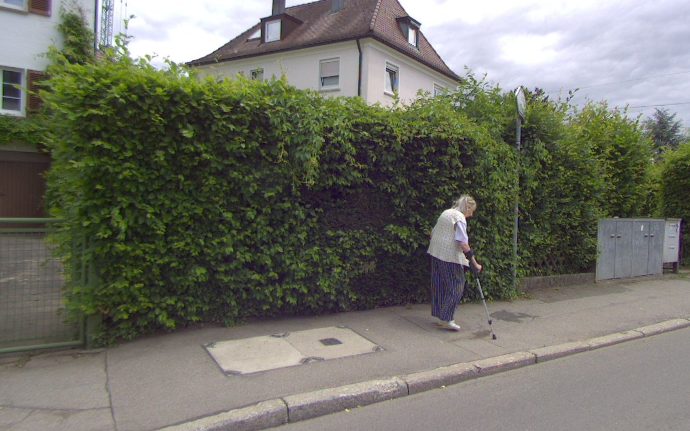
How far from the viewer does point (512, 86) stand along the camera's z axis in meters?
6.63

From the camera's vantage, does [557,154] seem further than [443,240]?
Yes

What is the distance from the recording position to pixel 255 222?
5.38 meters

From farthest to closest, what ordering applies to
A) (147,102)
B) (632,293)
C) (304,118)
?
1. (632,293)
2. (304,118)
3. (147,102)

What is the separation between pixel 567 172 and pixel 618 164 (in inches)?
80.5

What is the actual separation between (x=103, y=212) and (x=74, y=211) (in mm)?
295

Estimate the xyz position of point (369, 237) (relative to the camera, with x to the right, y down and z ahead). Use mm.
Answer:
(309, 261, 6089)

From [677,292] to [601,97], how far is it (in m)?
4.06

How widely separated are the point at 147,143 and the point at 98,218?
2.67ft

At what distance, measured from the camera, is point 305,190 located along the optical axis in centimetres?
563

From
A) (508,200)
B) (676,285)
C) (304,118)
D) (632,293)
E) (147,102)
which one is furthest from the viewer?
(676,285)

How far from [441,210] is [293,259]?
1771 millimetres

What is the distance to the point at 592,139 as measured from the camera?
29.7ft

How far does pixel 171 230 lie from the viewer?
4.98m

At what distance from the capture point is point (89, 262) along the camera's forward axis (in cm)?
469

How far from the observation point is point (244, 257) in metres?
5.36

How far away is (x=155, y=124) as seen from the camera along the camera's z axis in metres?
4.74

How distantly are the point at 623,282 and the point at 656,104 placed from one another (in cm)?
8238

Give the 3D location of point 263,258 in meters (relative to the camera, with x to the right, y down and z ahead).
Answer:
(-0.88, 0.45, 5.39)

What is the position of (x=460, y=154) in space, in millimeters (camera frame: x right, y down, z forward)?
(1582, -802, 6627)

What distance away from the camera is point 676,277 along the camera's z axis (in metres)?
9.27

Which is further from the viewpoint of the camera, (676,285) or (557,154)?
(676,285)

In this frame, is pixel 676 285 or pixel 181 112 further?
pixel 676 285
